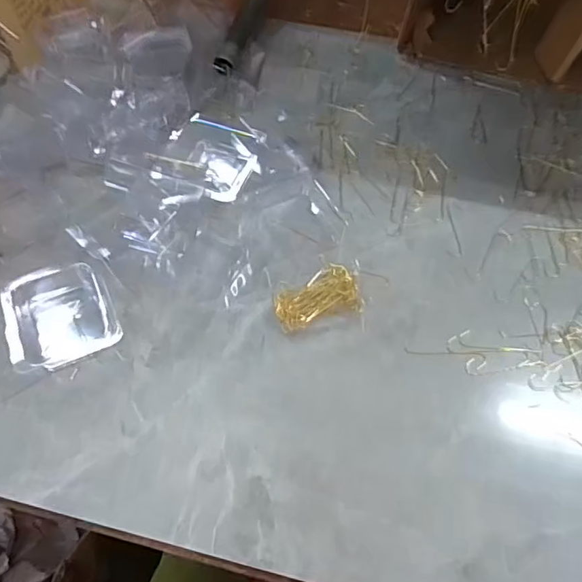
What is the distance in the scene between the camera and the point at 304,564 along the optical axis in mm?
305

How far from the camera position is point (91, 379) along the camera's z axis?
37.9 cm

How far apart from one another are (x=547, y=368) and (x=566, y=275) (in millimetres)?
97

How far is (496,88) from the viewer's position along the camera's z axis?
577 mm

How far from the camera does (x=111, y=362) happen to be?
0.388 meters

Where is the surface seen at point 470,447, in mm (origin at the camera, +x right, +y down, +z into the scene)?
(127, 111, 347)

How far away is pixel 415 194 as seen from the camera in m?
0.487

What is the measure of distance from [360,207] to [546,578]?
1.072 ft

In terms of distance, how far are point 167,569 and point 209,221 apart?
0.335 meters

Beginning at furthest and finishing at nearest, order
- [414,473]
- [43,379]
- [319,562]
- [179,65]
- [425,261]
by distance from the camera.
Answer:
[179,65], [425,261], [43,379], [414,473], [319,562]

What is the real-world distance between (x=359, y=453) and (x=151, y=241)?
0.251 metres

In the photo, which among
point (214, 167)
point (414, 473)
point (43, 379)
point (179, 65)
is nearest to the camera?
point (414, 473)

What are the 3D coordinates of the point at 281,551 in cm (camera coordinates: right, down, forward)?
(-0.6, 16.5, 30.9)

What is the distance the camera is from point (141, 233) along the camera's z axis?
0.449 meters

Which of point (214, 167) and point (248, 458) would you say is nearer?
point (248, 458)

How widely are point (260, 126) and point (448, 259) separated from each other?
0.769 feet

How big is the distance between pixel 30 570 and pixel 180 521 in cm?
42.5

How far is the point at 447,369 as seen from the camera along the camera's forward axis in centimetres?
38.1

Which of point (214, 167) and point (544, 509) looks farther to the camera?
point (214, 167)

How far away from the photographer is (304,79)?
58.8 cm

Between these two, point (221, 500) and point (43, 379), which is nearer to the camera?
point (221, 500)

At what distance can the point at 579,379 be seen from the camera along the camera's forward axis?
14.77 inches

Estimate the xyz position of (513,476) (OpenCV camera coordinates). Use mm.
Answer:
(153, 127, 335)
